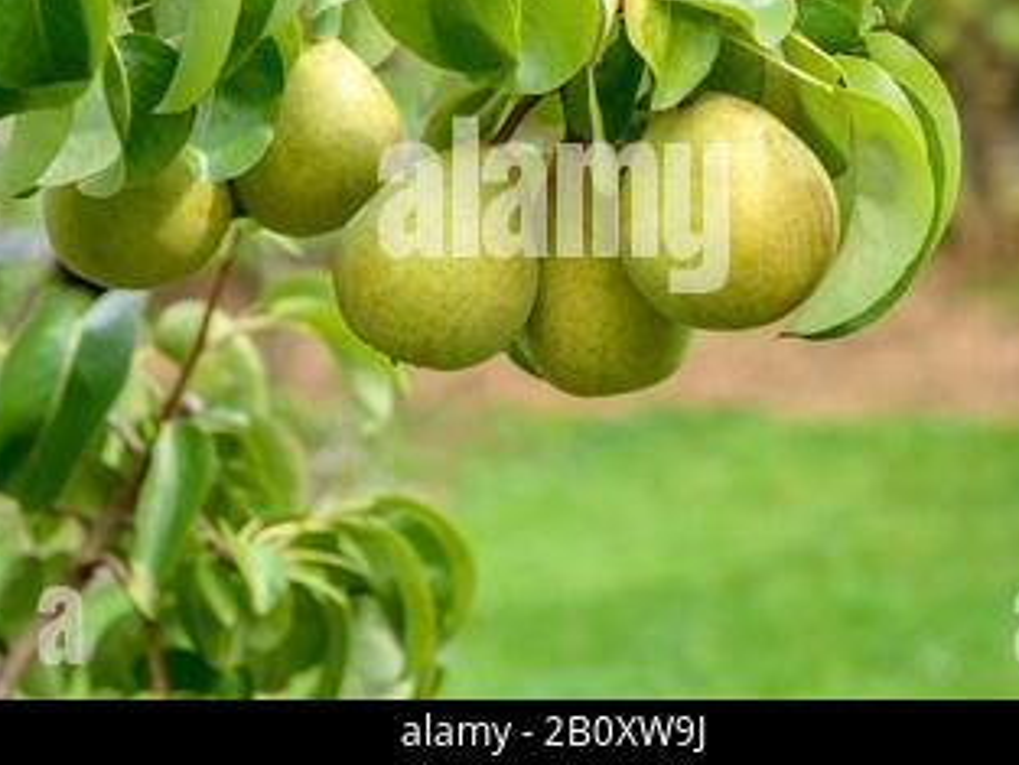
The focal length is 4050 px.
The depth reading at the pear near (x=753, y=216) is 4 ft.
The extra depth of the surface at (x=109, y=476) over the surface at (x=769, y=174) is 2 ft.
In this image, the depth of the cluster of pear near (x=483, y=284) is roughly 4 ft.
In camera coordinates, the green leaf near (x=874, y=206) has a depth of 4 ft.
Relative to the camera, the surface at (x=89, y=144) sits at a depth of 4 ft.
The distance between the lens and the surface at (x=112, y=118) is 4 ft.
